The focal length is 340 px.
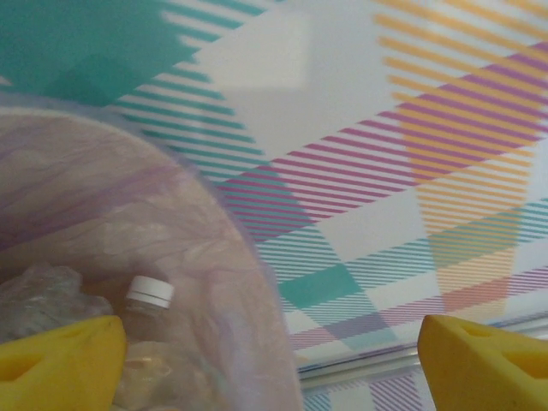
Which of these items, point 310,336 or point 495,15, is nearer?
point 495,15

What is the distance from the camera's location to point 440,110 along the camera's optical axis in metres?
0.21

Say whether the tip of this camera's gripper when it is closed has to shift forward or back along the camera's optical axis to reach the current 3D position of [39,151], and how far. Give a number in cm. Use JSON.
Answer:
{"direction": "forward", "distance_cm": 4.8}

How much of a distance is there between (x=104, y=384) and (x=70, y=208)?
0.471ft

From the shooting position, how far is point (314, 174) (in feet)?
0.81

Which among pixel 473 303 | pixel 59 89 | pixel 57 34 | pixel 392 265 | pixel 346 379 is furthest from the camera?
pixel 346 379

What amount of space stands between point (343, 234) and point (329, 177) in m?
0.08

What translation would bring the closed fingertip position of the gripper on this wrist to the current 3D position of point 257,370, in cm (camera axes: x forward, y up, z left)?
(14.7, -8.2, 0.9)

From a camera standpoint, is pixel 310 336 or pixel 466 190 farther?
pixel 310 336

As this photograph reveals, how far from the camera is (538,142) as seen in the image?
0.803 feet

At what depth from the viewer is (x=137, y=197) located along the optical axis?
8.04 inches

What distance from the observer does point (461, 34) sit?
6.88 inches

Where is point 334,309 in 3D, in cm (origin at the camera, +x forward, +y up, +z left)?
(46.2, -14.2, -9.0)

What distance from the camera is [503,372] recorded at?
62mm

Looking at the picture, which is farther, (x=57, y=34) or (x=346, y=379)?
(x=346, y=379)

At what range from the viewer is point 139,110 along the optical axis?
0.620 ft

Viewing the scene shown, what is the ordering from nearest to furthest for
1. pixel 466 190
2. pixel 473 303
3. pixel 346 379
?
pixel 466 190 < pixel 473 303 < pixel 346 379

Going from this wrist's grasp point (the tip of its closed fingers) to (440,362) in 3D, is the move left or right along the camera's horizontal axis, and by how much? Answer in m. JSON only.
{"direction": "right", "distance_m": 0.042}

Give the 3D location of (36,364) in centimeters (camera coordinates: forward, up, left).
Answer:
(6.7, -3.2, 4.7)

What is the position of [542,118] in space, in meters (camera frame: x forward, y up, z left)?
(0.227, 0.060, -0.186)

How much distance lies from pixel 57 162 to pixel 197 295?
0.470 ft

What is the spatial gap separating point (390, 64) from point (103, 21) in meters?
0.15

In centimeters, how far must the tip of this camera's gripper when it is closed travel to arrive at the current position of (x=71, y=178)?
13.9

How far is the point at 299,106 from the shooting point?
19.9 cm

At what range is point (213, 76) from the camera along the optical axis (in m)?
0.18

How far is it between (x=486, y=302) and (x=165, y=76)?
21.73 inches

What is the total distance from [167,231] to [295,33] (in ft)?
0.48
